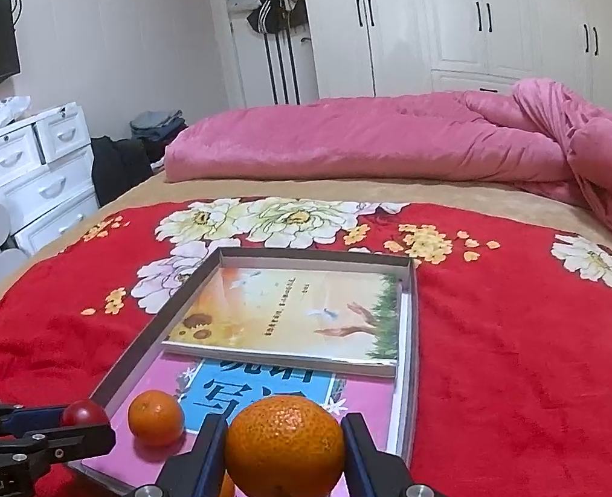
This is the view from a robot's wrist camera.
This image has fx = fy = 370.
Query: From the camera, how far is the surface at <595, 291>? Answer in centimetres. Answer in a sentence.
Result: In this image, the depth of the surface at <595, 291> is roughly 31.4 centimetres.
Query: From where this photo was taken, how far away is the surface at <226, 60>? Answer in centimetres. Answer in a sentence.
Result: Relative to the camera, the surface at <226, 60> sits at a depth of 316.5 centimetres.
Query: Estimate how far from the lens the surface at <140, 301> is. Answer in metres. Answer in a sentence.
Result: Along the camera's viewing axis, the surface at <140, 301> is 0.381 metres out.
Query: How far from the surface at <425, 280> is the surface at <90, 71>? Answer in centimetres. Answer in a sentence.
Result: The real-world distance between the surface at <90, 71> and the surface at <425, 280> is approximately 228.3 centimetres.
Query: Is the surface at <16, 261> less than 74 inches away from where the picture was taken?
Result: yes
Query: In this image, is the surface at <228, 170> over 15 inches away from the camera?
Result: yes
